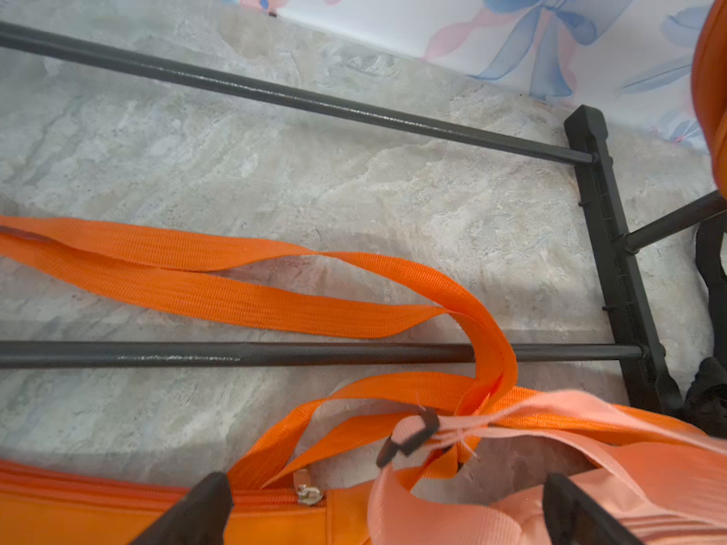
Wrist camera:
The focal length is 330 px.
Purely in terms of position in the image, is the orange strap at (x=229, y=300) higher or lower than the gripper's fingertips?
higher

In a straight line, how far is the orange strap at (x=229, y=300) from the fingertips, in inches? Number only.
6.0

